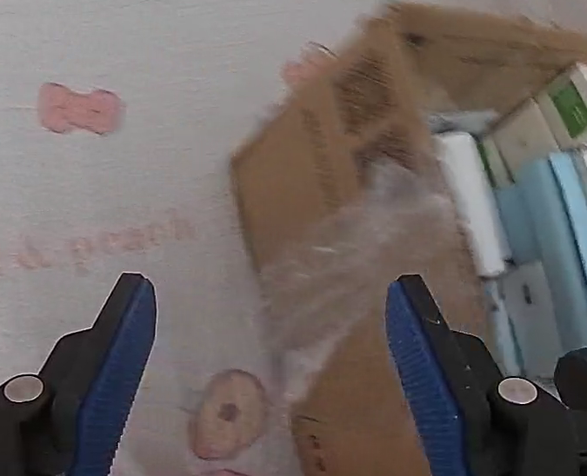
Estimate depth: point [529, 289]. Answer: 15.6 in.
Estimate depth: point [350, 214]. Answer: 10.1 in.
Estimate depth: point [20, 221]. Answer: 12.3 in.
Estimate depth: point [327, 344]. Answer: 11.7 in.
